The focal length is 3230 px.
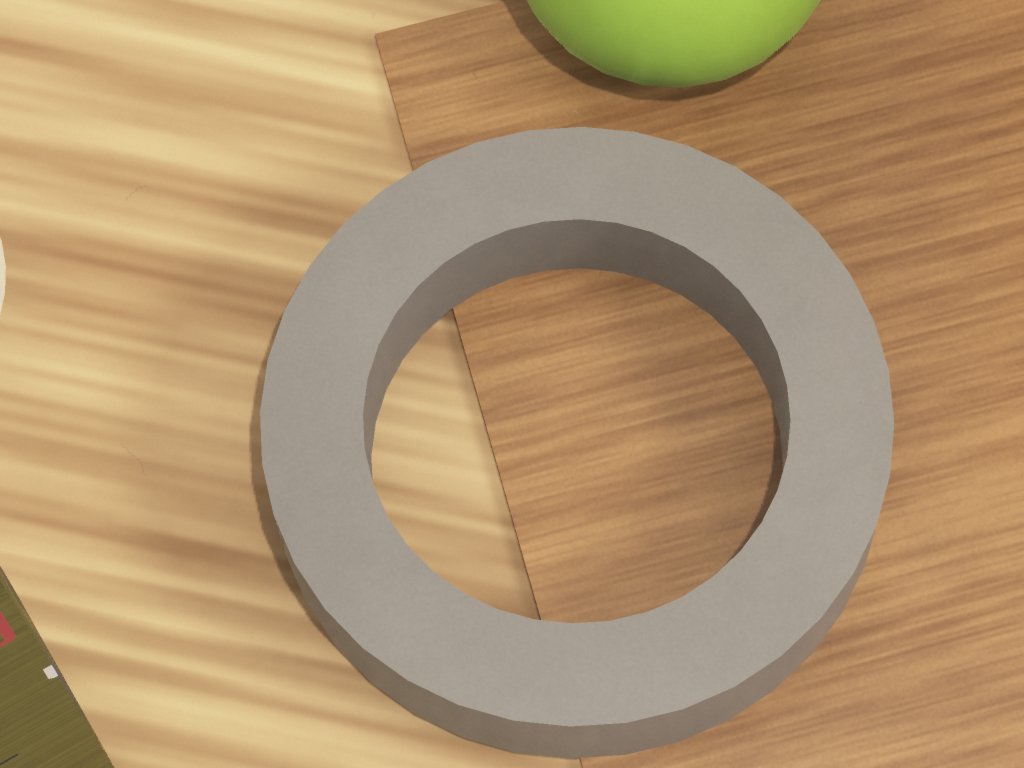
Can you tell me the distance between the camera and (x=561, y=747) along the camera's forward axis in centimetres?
57.1

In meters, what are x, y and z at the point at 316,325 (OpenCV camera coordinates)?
(-0.035, -0.011, 0.581)

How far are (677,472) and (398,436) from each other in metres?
0.052

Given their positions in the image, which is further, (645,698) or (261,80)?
(261,80)

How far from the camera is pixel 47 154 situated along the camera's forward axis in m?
0.623

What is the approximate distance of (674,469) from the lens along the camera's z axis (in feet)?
1.954

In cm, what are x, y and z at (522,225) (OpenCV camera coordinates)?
(0.2, -2.9, 58.7)

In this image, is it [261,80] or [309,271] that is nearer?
[309,271]

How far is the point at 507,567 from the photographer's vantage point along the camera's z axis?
1.944 ft

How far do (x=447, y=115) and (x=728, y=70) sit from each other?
0.193 ft

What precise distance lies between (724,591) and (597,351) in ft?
0.205

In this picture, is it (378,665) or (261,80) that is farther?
(261,80)

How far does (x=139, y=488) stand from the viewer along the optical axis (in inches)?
23.60

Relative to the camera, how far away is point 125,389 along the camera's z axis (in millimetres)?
606

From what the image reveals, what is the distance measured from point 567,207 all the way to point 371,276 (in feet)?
0.124

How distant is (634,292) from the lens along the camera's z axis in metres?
0.608

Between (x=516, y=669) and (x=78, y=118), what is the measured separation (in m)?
0.147

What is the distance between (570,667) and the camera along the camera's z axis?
559mm

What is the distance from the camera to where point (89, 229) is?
617mm

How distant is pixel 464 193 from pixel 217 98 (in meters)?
0.064

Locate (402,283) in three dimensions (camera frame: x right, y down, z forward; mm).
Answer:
(-20, -18, 583)
